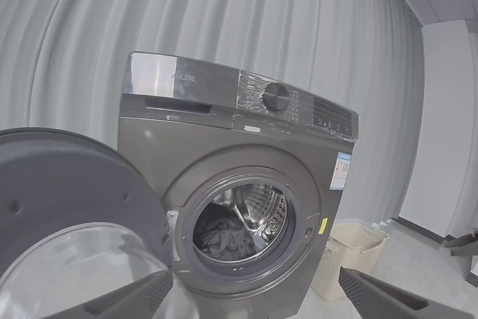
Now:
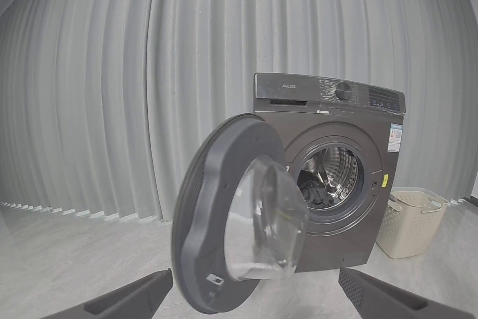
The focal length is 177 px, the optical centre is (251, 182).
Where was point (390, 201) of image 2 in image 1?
[326, 242]
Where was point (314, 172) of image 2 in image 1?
[230, 205]
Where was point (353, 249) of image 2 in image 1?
[279, 306]
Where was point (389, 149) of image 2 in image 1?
[332, 186]
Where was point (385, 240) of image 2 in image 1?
[320, 283]
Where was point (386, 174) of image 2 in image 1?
[325, 218]
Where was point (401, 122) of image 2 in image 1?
[350, 151]
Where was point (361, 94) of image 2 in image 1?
[303, 105]
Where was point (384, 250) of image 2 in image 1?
[318, 292]
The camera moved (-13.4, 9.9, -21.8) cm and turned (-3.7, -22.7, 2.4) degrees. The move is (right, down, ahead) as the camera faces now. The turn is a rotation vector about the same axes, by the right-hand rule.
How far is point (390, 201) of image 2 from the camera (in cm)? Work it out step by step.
Same point in image 1: (326, 242)
Lens distortion: too large to triangulate
Estimated depth ~ 82.0 cm
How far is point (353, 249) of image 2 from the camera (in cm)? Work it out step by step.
Same point in image 1: (279, 306)
Lens distortion: too large to triangulate
Estimated depth ~ 73.8 cm
